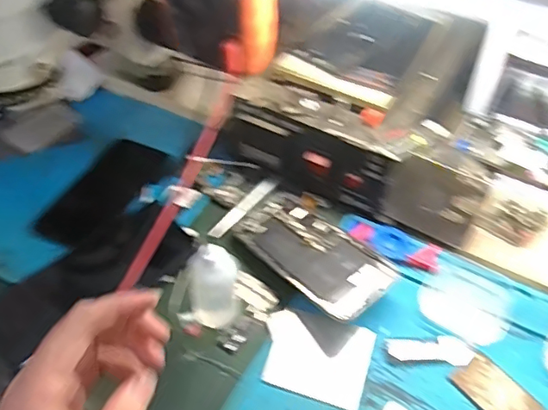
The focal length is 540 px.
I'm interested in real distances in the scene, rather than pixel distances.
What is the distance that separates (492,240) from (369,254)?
12.8 cm

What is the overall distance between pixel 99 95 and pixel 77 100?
0.03 meters

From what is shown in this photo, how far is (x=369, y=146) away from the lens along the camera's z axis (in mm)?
448

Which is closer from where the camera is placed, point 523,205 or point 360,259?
point 360,259

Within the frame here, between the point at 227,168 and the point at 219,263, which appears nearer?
the point at 219,263

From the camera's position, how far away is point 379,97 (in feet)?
1.54

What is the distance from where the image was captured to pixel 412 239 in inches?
19.04

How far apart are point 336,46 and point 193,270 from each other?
0.826 ft

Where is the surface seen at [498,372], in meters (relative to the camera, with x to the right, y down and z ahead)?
(0.169, 0.126, 0.406)

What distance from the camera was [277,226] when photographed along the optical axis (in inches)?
19.08

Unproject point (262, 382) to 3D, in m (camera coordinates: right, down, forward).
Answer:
(-0.008, 0.130, 0.394)

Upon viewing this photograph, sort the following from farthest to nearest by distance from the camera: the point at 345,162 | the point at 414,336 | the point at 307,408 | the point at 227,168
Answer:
the point at 227,168 → the point at 345,162 → the point at 414,336 → the point at 307,408

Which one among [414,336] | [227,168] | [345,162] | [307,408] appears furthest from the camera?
[227,168]

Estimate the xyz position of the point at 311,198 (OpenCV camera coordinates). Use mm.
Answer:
(36, -6, 514)

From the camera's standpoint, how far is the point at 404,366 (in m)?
0.41

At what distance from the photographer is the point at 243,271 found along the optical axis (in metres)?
0.47

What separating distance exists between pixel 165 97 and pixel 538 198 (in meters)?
0.41

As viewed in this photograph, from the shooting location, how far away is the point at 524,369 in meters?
0.41

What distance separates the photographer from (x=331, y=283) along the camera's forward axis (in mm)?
435

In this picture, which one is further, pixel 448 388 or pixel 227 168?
pixel 227 168

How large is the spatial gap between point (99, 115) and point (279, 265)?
0.944 feet

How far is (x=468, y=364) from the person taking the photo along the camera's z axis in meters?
0.41

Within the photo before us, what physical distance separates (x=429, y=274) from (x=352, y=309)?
3.20 inches
